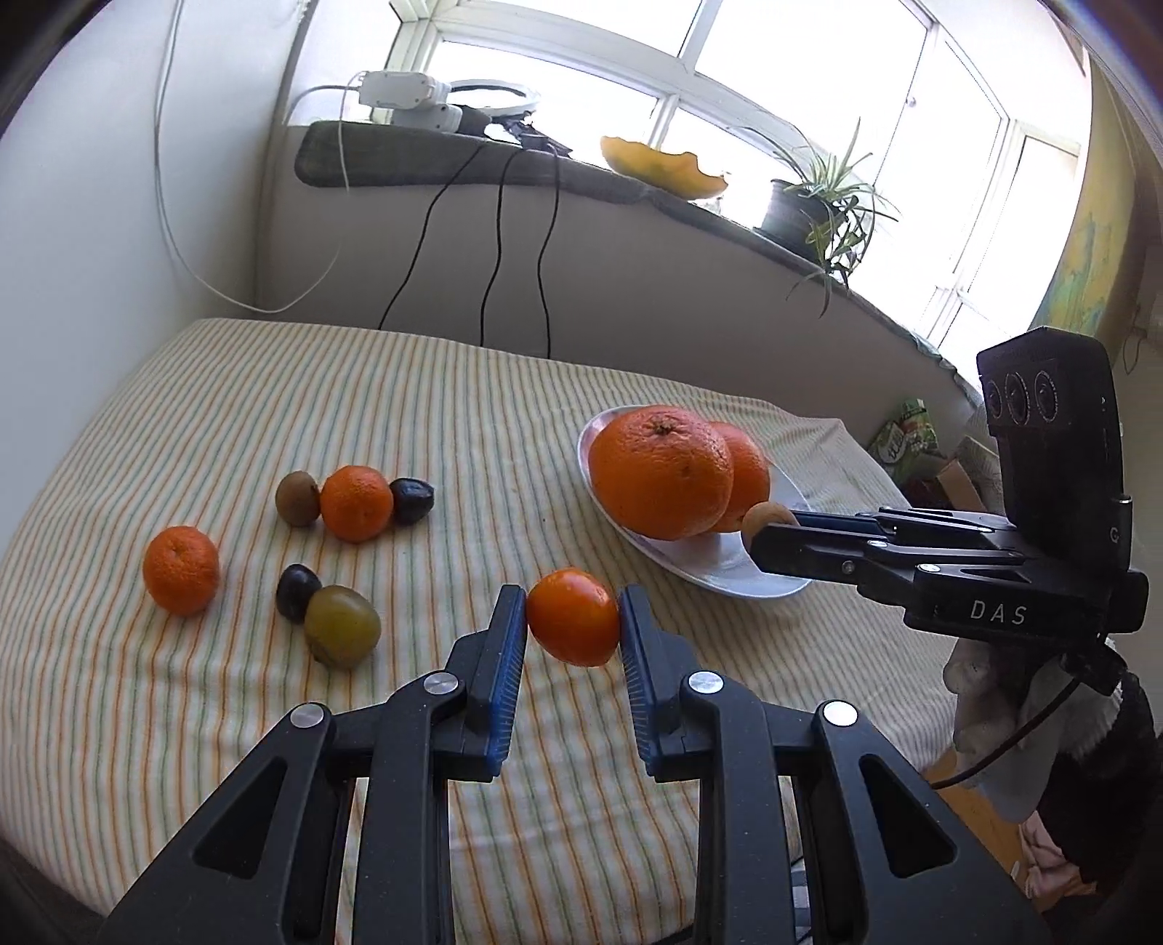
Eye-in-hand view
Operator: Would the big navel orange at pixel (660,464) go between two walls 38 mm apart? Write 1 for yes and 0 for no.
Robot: 0
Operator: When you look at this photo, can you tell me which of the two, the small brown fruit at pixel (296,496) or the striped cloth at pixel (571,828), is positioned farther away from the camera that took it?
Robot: The small brown fruit
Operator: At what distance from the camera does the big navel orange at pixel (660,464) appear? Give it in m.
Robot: 0.198 m
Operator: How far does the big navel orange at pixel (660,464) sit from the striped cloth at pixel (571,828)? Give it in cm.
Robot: 15.9 cm
